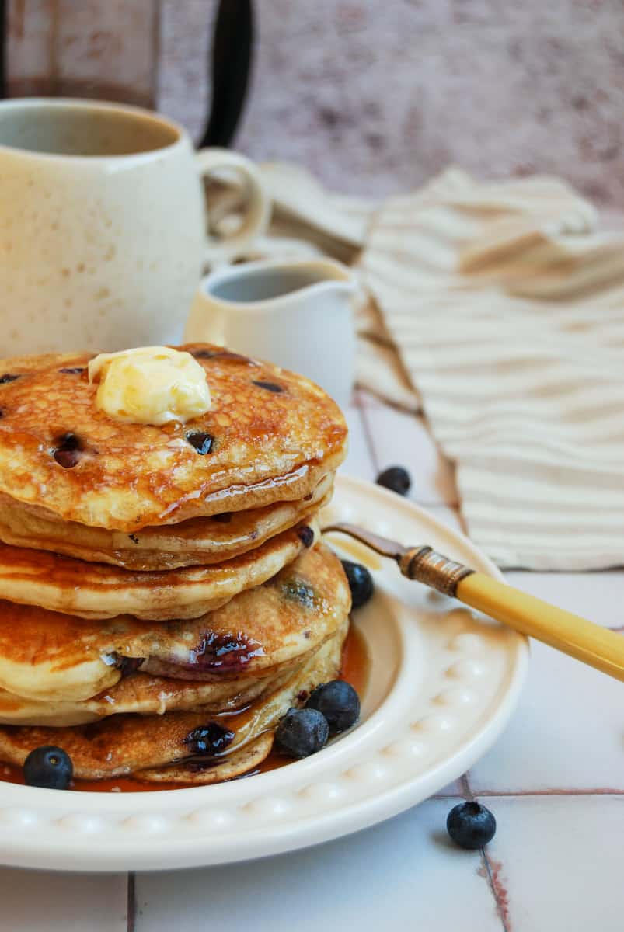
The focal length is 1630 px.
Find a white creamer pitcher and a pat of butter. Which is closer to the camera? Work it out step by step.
White creamer pitcher: pixel (284, 318), depth ≈ 71.7 cm
Pat of butter: pixel (150, 385), depth ≈ 52.2 cm
Comparison: 52.2 < 71.7
Closer to the camera: pat of butter
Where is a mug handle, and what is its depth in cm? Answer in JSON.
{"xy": [252, 203], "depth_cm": 80.8}
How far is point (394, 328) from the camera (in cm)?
87.1
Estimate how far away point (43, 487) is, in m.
0.500
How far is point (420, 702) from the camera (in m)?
0.534
